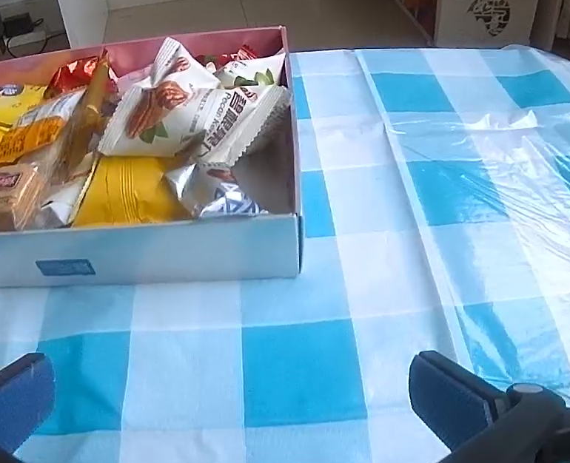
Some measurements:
Operator: Which has the larger distance to the camera, point (485, 213) or point (289, 444)? Tell me briefly.
Robot: Point (485, 213) lies farther out.
Operator: Report the depth value at point (277, 410). Roughly is fine. Tell me briefly.
Robot: 0.24 meters, roughly.
Operator: Work out how far point (245, 18) is from the camera's viewpoint. Roughly is fine. Tell me briefly.
Robot: 1.17 meters or so.
Operator: Given 0.2 meters, is point (343, 184) nearer the camera than that? (yes/no)
Robot: no
Operator: Depth of point (526, 137) from the viewer? Roughly is fine. Tell me briefly.
Robot: 0.37 meters from the camera.
Operator: I'm checking: point (51, 26) further than 2.7 meters from the camera? (yes/no)
Robot: no
Operator: what is distance between point (343, 184) and point (277, 410)
Roughly is fine. Tell me briefly.
Robot: It's about 0.15 meters.
